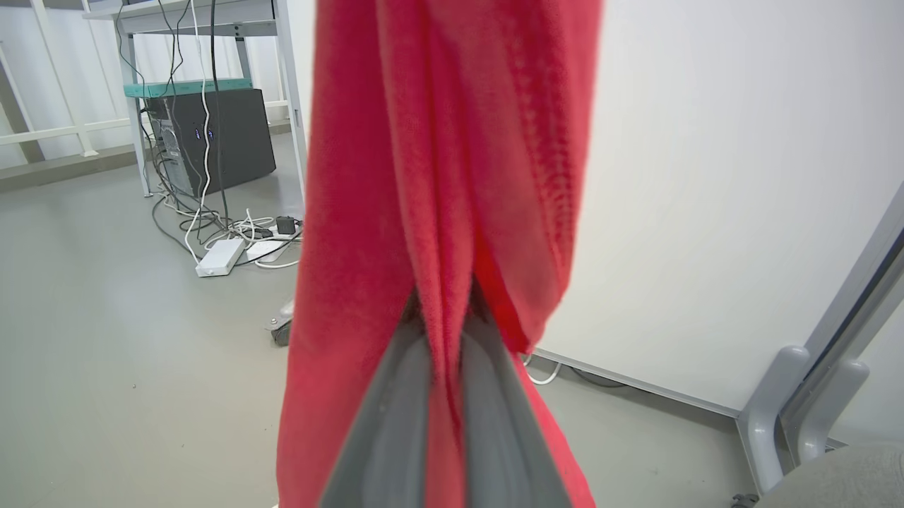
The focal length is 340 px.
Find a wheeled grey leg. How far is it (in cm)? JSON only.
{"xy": [786, 372], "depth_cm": 52.2}
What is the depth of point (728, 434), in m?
0.628
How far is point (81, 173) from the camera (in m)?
2.042
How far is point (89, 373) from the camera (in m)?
0.728
